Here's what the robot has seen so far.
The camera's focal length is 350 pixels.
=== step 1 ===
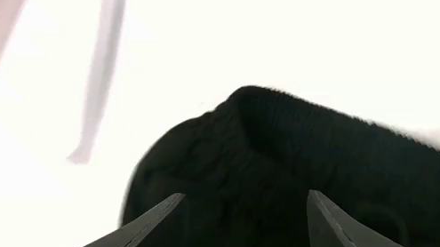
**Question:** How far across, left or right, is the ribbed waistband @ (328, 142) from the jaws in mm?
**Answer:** Best guess: 48 mm right.

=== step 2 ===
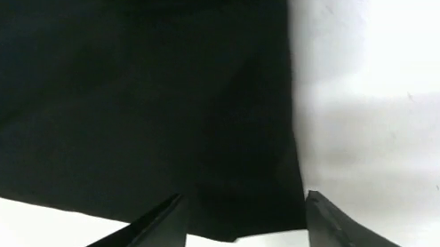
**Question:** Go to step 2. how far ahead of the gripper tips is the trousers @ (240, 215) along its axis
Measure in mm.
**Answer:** 31 mm in the pointing direction.

